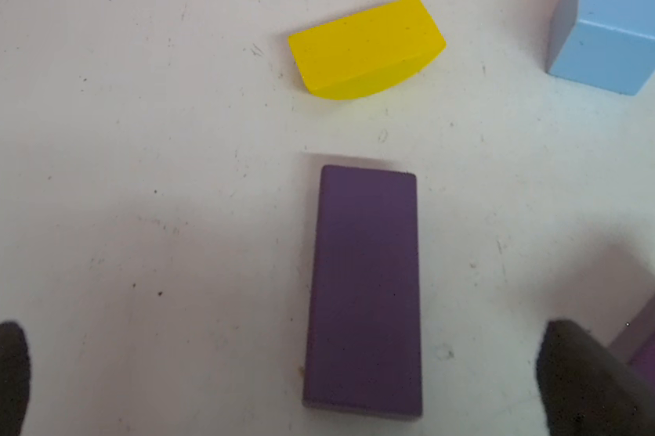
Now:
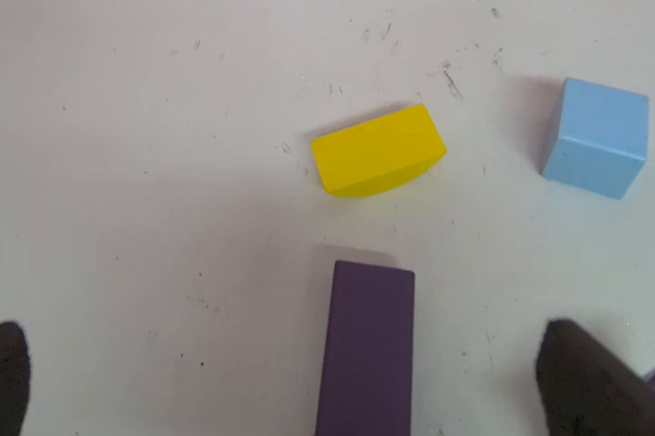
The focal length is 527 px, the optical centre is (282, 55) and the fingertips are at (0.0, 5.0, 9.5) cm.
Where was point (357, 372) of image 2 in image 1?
[355, 289]
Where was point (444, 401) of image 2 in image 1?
[453, 318]
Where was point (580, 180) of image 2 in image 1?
[591, 77]
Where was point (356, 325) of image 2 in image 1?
[349, 237]
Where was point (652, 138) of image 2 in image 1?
out of view
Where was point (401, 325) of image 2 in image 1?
[403, 234]
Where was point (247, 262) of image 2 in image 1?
[213, 175]
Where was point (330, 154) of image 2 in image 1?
[311, 51]
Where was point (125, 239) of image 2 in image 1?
[59, 157]
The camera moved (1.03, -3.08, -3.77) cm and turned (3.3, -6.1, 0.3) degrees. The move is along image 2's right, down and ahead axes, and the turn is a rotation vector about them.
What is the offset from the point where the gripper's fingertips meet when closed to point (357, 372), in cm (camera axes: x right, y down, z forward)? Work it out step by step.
Match in image 1: (355, 289)
Lens distortion: small
Without the rotation = (355, 289) rotated by (-3.3, 6.1, -0.3) degrees = (418, 331)
Shift in x = 418 - 357 = 61 px
Pixels from centre = 418 - 282 = 136 px
Depth = (focal length * move right - pixels from centre * move ahead) / shift = (527 * 1.03 - 136 * (-3.77)) / 61 = (542.81 - (-512.72)) / 61 = 1055.53 / 61 = 17.3 cm
Right of the camera ≈ 2.5 cm
Down from the camera ≈ 9.7 cm
From the fingertips = (right, down, depth) - fingertips = (2.5, 9.7, 17.3) - (0.0, 5.0, 9.5) = (2.5, 4.7, 7.8) cm
Between the fingers? no
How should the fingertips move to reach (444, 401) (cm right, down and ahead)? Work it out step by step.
Match in image 1: (453, 318)
Lens distortion: small
Without the rotation = (453, 318) rotated by (-3.3, 6.1, -0.3) degrees = (526, 368)
Shift in x = 526 - 444 = 82 px
Pixels from centre = 526 - 282 = 244 px
Depth = (focal length * move right - pixels from centre * move ahead) / shift = (527 * 1.03 - 244 * (-3.77)) / 82 = (542.81 - (-919.88)) / 82 = 1462.69 / 82 = 17.8 cm
Right of the camera ≈ 5.5 cm
Down from the camera ≈ 11.0 cm
From the fingertips = (right, down, depth) - fingertips = (5.5, 11.0, 17.8) - (0.0, 5.0, 9.5) = (5.5, 6.0, 8.3) cm
Between the fingers? no
